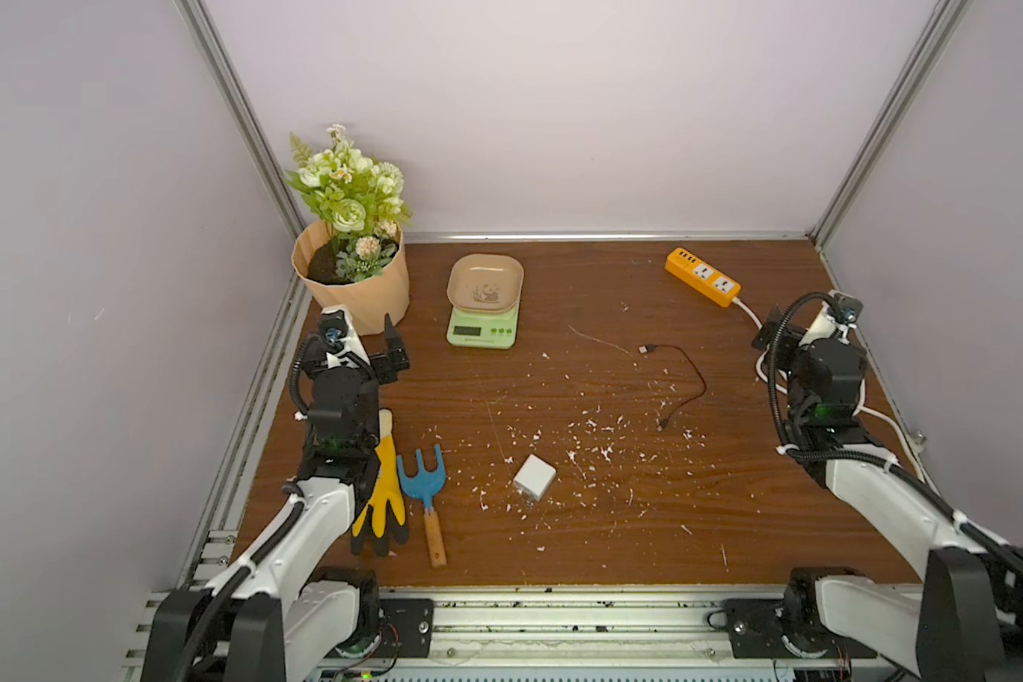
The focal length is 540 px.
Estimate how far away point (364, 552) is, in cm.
81.2
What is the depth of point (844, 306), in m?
0.709
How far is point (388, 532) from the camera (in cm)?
82.9
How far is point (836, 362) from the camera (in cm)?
64.4
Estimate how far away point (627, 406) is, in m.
0.970
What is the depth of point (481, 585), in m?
0.786
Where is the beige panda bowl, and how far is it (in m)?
(478, 283), 1.103 m
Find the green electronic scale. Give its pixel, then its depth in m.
(468, 329), 1.063 m
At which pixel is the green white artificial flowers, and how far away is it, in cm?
(361, 209), 91.4 cm
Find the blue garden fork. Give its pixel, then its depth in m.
(422, 481), 0.872 m
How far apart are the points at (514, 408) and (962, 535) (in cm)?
64.2
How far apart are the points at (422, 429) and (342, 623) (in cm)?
35.4
